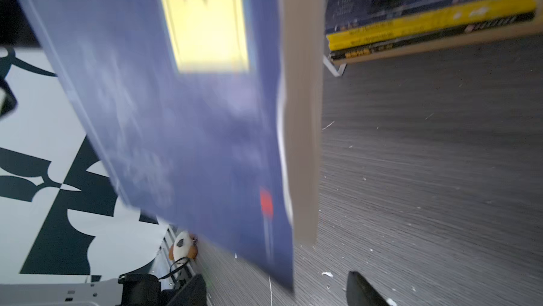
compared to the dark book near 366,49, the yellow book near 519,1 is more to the right in this shot.
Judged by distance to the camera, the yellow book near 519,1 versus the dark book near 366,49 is closer.
